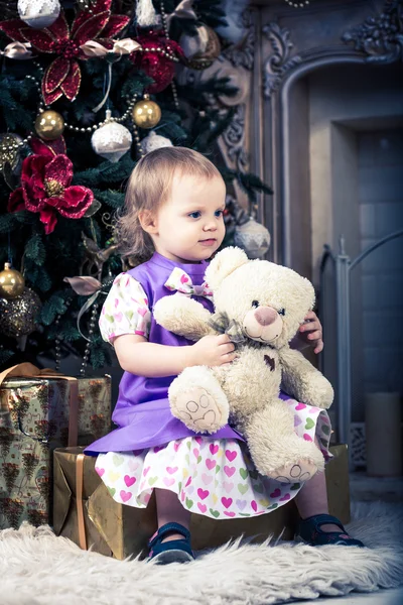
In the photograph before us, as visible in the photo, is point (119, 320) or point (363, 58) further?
point (363, 58)

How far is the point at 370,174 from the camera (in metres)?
3.23

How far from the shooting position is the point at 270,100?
3.02 metres

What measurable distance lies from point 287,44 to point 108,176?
3.85 ft

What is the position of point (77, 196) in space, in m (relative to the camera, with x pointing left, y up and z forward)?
(0.30, 0.25, 2.05)

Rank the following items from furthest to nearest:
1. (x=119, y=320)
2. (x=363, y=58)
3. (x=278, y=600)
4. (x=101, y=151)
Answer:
(x=363, y=58) → (x=101, y=151) → (x=119, y=320) → (x=278, y=600)

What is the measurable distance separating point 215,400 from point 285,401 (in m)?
0.22

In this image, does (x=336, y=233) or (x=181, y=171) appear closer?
(x=181, y=171)

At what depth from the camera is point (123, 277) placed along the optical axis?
5.55 ft

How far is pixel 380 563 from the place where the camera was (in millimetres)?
1450

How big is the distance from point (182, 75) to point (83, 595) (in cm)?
207

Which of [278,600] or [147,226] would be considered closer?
[278,600]

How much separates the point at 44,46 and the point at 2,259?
0.55 metres

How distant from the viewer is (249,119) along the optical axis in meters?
3.04

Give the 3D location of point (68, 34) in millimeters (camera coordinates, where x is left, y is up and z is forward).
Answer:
(339, 680, 2172)

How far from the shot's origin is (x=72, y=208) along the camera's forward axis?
2.05 metres

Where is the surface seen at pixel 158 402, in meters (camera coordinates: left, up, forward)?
(0.08, -0.19, 1.58)

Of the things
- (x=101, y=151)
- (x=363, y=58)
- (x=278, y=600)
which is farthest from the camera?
(x=363, y=58)

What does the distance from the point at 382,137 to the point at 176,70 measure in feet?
2.74

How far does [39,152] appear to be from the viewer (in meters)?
2.16

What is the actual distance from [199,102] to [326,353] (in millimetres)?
991

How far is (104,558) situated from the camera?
151 cm

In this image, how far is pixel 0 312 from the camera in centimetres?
209
